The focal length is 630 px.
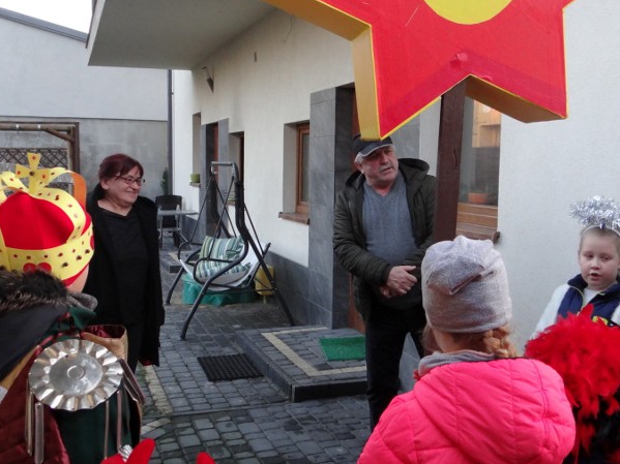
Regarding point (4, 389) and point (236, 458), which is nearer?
point (4, 389)

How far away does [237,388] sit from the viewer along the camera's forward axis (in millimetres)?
4899

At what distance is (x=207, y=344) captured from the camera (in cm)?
610

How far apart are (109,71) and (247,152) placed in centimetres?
1117

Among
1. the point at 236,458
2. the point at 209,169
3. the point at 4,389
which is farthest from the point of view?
the point at 209,169

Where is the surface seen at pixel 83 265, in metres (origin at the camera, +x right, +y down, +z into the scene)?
(-0.61, 0.09, 1.70)

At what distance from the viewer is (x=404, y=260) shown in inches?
124

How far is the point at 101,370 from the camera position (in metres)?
1.33

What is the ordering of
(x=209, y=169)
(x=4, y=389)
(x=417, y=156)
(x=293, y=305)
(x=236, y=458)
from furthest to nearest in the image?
(x=209, y=169), (x=293, y=305), (x=417, y=156), (x=236, y=458), (x=4, y=389)

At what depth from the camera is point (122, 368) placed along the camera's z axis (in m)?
1.38

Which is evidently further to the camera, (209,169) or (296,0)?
(209,169)

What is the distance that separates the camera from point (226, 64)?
32.6 ft

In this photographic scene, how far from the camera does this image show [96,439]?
1.30 meters

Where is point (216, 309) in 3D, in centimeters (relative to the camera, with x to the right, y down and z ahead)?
(-111, 92, 753)

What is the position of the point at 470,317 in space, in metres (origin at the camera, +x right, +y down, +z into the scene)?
(0.36, 0.19, 1.42)

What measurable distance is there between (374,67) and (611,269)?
1.44 metres

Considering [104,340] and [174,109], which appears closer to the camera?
[104,340]

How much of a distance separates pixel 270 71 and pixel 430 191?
16.8ft

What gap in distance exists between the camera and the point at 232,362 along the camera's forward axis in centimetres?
555

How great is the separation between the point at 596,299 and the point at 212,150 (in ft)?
31.2

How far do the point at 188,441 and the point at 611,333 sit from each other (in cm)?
286

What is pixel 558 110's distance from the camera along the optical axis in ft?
5.55

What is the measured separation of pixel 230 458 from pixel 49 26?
689 inches
